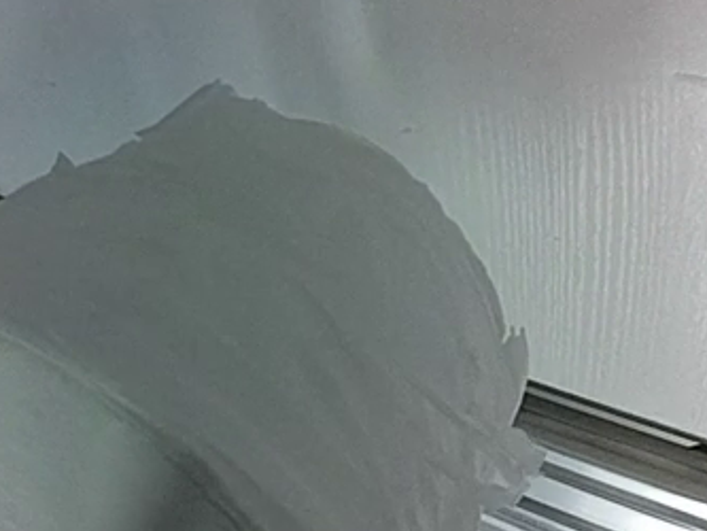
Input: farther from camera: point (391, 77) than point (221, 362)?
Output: Yep.
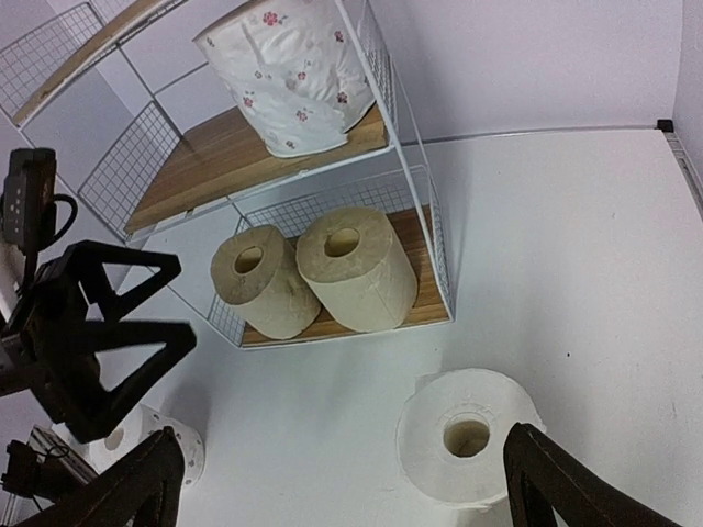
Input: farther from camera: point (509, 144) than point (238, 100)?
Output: Yep.
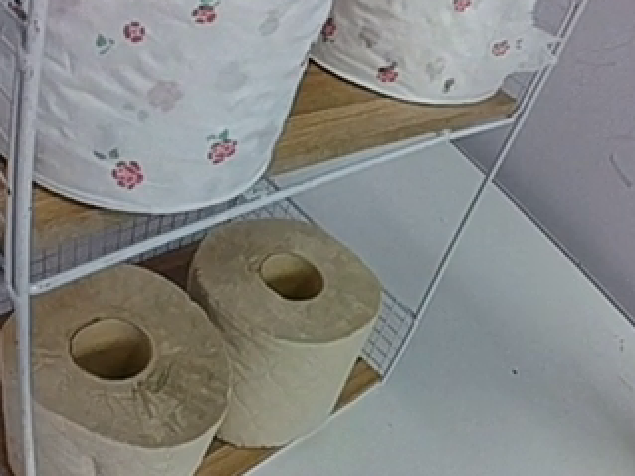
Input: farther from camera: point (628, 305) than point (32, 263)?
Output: Yep.
